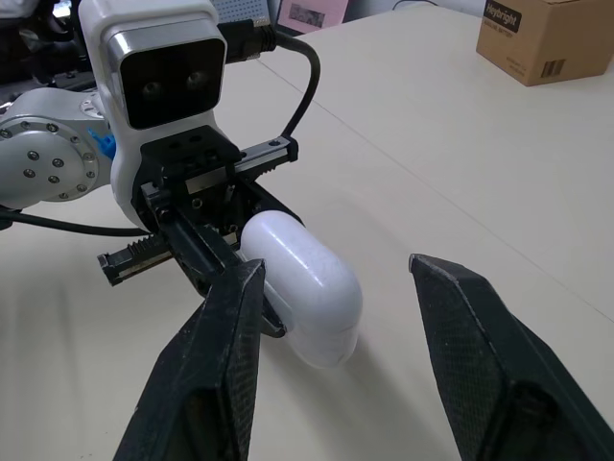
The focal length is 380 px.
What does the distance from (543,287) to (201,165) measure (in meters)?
0.244

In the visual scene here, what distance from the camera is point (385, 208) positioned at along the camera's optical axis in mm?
337

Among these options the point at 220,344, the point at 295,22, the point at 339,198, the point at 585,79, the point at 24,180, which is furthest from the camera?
the point at 295,22

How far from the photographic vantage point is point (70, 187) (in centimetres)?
23.2

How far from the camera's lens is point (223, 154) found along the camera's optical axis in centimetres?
16.6

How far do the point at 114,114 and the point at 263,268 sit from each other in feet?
0.352

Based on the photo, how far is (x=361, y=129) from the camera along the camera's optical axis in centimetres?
43.6

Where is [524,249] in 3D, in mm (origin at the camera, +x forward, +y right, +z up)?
(288, 167, -12)

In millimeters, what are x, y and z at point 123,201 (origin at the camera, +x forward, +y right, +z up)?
(183, -91, 16)

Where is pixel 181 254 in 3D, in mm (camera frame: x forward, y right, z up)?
(146, -49, -8)

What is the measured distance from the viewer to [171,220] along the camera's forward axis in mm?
160

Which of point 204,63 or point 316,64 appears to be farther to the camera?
point 316,64

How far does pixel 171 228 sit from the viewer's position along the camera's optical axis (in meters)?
0.157

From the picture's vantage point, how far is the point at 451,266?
0.292 ft

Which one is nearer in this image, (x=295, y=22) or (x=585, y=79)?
(x=585, y=79)

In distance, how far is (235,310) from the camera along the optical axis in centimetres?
7.3

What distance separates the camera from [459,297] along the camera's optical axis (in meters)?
0.074

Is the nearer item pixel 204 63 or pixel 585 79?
pixel 204 63

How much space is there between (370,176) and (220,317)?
320 mm

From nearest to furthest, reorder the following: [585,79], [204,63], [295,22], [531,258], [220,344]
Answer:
[220,344]
[204,63]
[531,258]
[585,79]
[295,22]

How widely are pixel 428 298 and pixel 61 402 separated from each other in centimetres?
25.4

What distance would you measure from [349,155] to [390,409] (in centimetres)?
26.3

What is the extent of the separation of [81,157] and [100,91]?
0.083m
